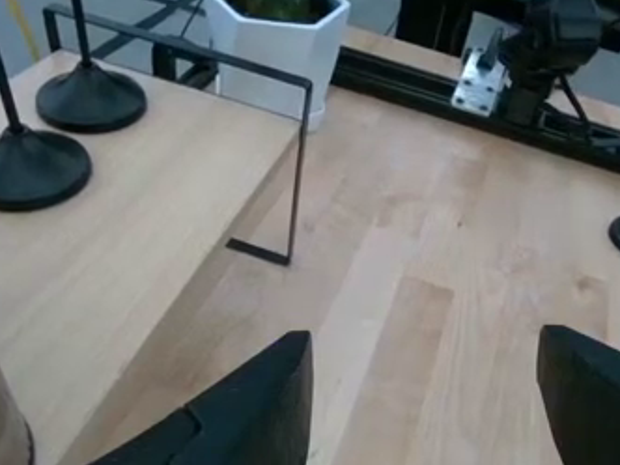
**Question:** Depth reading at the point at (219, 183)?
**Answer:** ~37.5 cm

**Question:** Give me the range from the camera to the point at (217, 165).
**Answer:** ~38.9 cm

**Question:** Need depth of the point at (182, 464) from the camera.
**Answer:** ~6.2 cm

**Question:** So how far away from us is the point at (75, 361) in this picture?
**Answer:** ~27.5 cm

